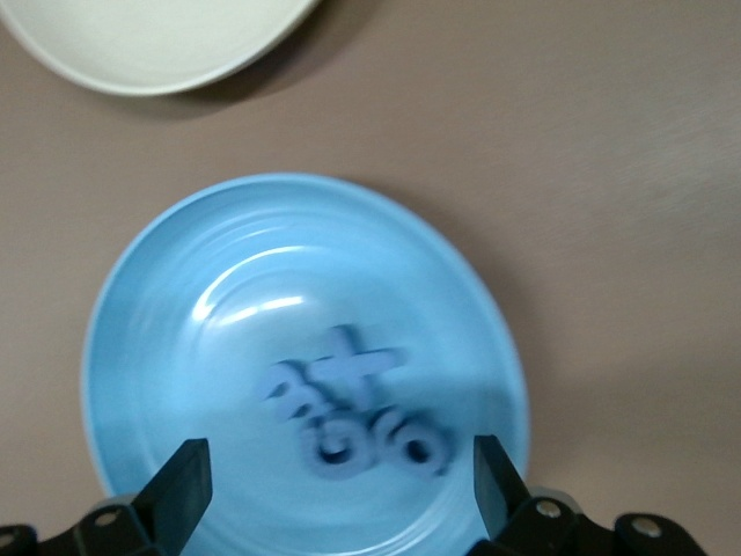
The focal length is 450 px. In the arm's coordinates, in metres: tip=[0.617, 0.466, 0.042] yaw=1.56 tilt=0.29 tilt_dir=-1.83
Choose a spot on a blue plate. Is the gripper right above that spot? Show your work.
Blue plate: at (162, 313)
Spot straight below the gripper: (370, 411)
Gap right in the picture ≈ -0.099 m
Gap up in the picture ≈ 0.043 m
Picture right, in the arm's axes = (cos(yaw), sin(yaw)) = (cos(1.56), sin(1.56)) = (0.011, 1.000)
Picture up, in the arm's axes = (-sin(yaw), cos(yaw)) = (-1.000, 0.011)
Move = gap right × picture right + gap up × picture up = -0.099 × (0.011, 1.000) + 0.043 × (-1.000, 0.011) = (-0.044, -0.099) m
Target = tip + move = (0.617, 0.466) + (-0.044, -0.099) = (0.573, 0.367) m
Length of the move = √((-0.044)² + (-0.099)²) = 0.108 m
Lined up (within 0.02 m)? 0.108 ≥ 0.02, so no
